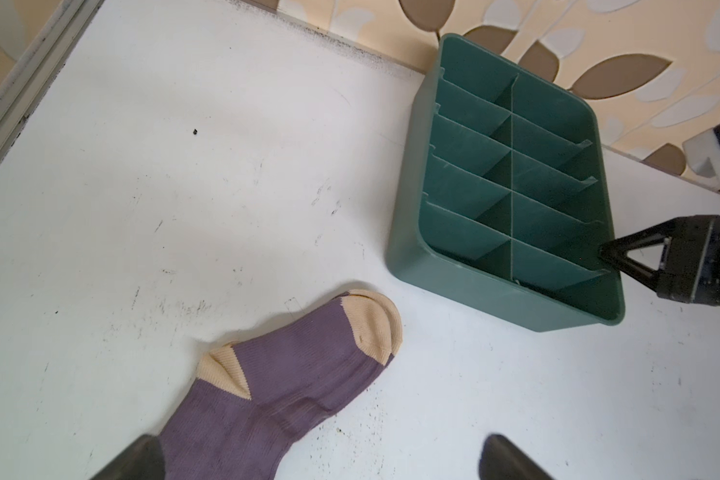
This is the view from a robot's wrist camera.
**Which way should the wrist camera pan, right or left, to bring the green divided tray near (503,213) to the middle of the image?**
right

**Viewing the camera frame through a mirror by mistake, on which side of the gripper would the sock near (273,383) seem to be, right or left?**
right

